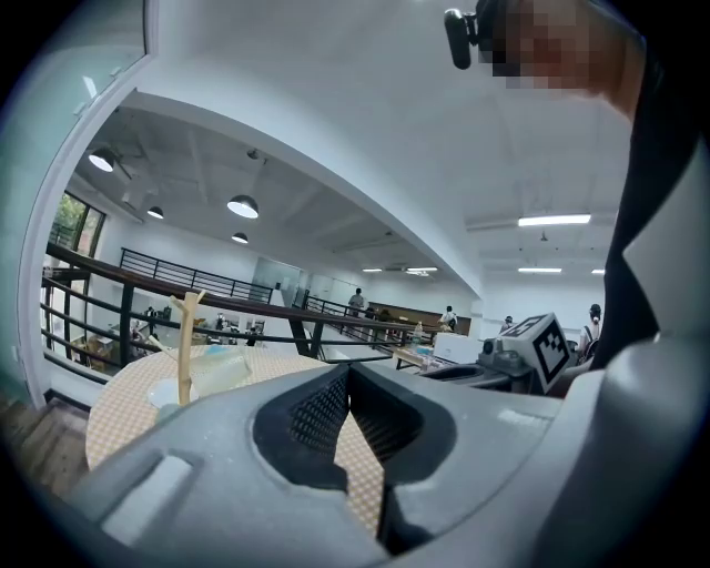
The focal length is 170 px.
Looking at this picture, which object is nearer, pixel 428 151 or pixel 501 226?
pixel 428 151

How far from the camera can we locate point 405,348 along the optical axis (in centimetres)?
170.8

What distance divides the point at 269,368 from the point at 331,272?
21.693 ft

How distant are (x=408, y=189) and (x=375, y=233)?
132.81 inches

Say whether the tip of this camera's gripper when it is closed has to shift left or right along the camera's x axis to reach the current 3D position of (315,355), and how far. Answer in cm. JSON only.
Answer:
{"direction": "left", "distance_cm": 29.5}

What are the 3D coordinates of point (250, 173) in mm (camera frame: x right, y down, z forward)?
(-2407, -2590, 3268)

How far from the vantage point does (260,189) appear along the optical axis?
390.3 centimetres

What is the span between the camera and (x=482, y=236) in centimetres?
372.1

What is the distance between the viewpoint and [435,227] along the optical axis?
251.9 cm

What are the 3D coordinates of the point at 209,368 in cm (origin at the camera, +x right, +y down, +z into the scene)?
(-23.2, 14.4, 20.8)

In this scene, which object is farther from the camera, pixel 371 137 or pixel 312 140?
pixel 371 137

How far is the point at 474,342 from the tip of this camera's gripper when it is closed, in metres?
1.718

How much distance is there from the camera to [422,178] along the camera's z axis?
2.351m

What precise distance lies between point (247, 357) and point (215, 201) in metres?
6.180

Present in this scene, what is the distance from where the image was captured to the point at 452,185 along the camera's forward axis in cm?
266.8

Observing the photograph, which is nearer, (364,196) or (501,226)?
(364,196)

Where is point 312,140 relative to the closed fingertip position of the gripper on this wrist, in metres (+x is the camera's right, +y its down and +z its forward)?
(-0.331, -1.244, 1.041)

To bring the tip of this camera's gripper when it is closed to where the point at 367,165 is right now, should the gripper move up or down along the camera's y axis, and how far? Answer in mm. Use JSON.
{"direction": "up", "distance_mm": 1275}

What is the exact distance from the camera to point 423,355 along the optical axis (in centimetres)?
153.4

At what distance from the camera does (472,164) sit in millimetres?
2084

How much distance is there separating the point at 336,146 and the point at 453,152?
2.029 m

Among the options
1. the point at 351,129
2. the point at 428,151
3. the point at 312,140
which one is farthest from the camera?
the point at 428,151

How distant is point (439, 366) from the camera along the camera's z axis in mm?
1246

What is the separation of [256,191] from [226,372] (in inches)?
204.77

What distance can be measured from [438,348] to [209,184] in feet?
20.789

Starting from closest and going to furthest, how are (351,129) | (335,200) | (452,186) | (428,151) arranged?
1. (351,129)
2. (428,151)
3. (452,186)
4. (335,200)

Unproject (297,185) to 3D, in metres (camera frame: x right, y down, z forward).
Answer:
(-1.280, -2.325, 3.662)
